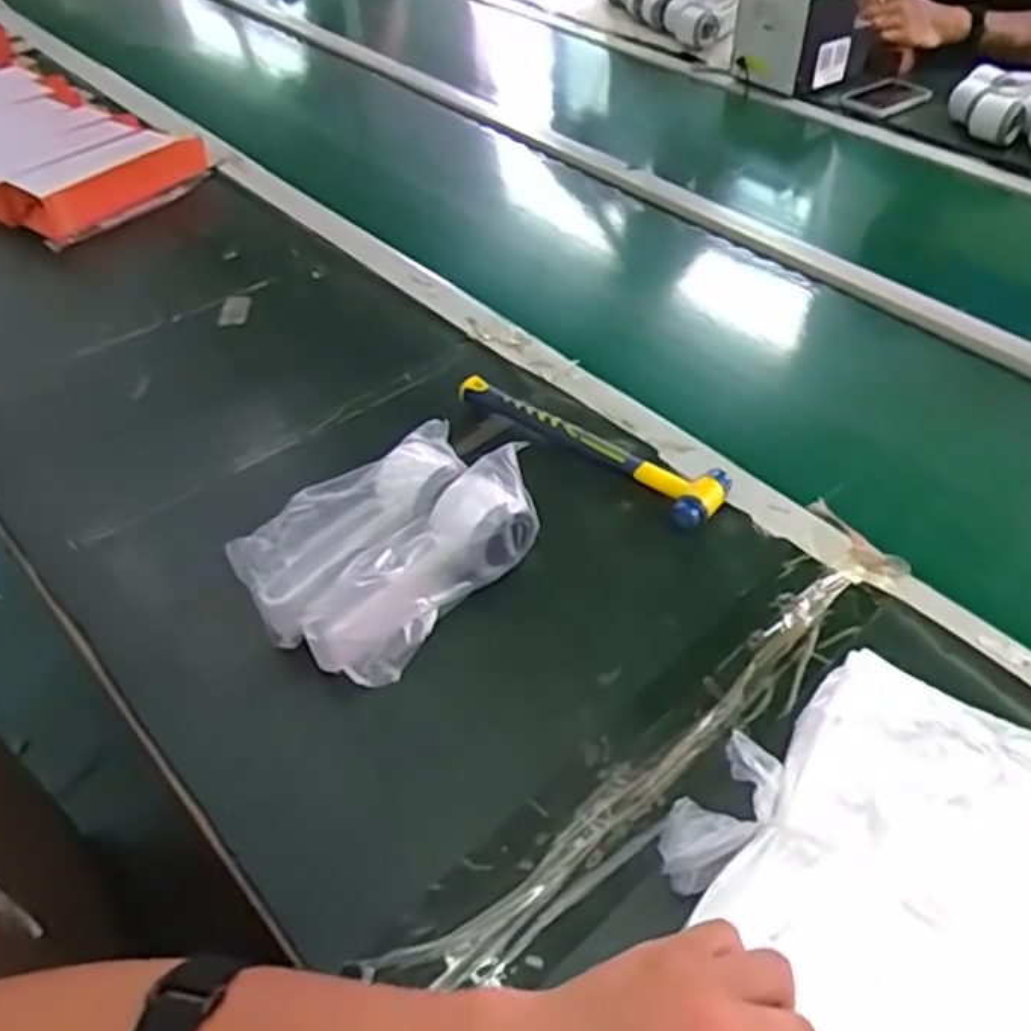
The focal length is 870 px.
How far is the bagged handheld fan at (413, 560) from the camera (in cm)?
58.3
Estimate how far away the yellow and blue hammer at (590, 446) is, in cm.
71.0
